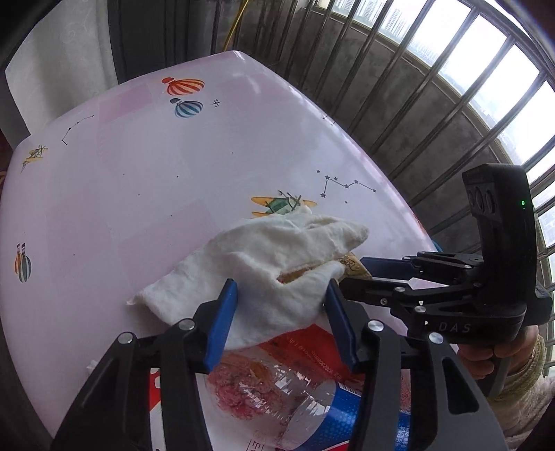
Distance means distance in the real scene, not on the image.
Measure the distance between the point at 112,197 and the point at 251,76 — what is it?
0.959 feet

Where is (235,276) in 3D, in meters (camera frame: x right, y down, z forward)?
(-0.025, 0.025, 0.122)

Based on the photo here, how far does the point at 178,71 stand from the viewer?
0.882 feet

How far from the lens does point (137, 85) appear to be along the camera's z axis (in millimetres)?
237

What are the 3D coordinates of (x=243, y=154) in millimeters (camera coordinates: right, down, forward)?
(-37, -86, 217)

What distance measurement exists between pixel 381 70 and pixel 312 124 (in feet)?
2.475

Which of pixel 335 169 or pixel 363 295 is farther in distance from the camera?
pixel 335 169

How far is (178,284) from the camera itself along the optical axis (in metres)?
0.128

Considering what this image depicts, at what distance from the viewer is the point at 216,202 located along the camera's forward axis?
188 millimetres

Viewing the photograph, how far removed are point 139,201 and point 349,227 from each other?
0.604 feet

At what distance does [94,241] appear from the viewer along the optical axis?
14.4 centimetres

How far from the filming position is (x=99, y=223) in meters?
0.151

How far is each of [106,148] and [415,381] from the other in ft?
1.083

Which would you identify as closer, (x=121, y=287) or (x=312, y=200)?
(x=121, y=287)

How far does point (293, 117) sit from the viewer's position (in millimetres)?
262

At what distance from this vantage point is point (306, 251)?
126 millimetres

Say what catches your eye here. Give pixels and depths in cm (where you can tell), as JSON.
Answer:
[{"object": "bottle", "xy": [298, 399]}, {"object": "rag", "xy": [271, 257], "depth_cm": 12.5}, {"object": "table", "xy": [104, 194], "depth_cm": 16.2}, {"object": "tissue pack", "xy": [350, 265], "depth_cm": 13.9}]

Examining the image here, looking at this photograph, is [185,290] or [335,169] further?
[335,169]
